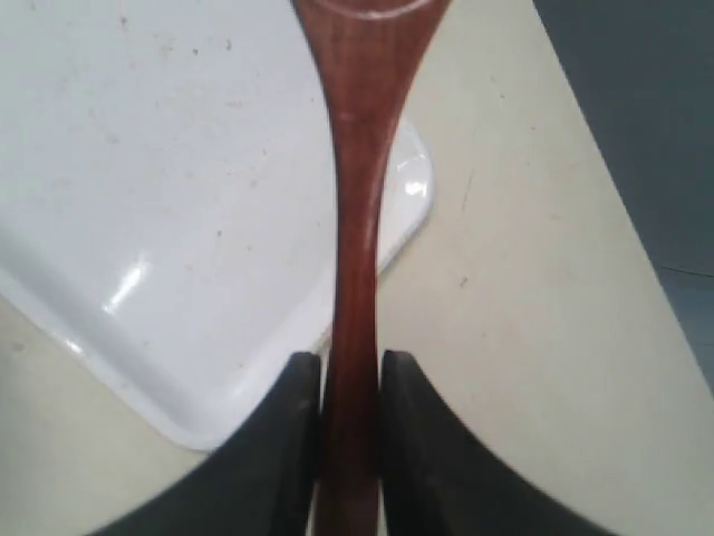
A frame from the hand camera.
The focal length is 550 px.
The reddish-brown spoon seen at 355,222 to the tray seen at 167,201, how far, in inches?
about 5.9in
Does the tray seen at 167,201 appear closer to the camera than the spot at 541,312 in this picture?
yes
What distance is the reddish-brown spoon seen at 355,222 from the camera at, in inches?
about 3.9in
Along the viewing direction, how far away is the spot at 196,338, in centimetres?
about 23.6cm
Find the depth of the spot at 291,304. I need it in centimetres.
about 26.4cm
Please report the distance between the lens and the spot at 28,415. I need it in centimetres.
about 20.1cm
